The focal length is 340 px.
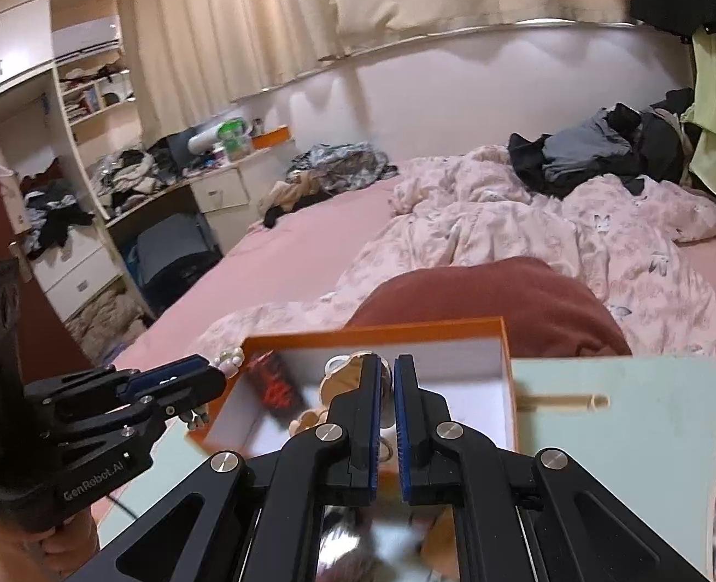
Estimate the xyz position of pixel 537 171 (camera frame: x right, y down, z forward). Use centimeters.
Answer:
(52.3, -35.2, 84.6)

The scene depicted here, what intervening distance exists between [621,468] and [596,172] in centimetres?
88.7

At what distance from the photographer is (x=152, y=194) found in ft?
5.560

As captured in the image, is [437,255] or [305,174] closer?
[437,255]

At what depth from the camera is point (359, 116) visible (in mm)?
1347

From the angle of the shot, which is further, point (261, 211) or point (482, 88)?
point (261, 211)

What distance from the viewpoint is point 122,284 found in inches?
64.63

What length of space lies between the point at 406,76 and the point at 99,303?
6.416 ft

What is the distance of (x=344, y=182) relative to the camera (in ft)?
4.653

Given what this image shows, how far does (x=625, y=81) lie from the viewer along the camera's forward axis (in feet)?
2.419

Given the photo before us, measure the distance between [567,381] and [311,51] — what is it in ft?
4.762

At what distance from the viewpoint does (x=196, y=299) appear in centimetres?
97.9

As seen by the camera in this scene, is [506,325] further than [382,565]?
Yes

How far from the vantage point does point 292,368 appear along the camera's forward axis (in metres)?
0.319

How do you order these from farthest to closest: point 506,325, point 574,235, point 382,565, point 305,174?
point 305,174 → point 574,235 → point 506,325 → point 382,565

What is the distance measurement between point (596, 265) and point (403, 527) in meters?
0.563

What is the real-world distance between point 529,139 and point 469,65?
36.6cm

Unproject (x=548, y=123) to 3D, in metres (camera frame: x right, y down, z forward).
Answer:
(0.705, -0.629, 0.998)

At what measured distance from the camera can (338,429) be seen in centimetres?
8.2

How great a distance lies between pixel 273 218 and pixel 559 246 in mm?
1135

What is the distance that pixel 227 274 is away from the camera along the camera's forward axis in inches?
41.96

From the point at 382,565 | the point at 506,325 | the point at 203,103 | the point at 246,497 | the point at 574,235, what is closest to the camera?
the point at 246,497

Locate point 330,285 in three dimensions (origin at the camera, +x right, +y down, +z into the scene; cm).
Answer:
(-6.4, -1.3, 79.6)
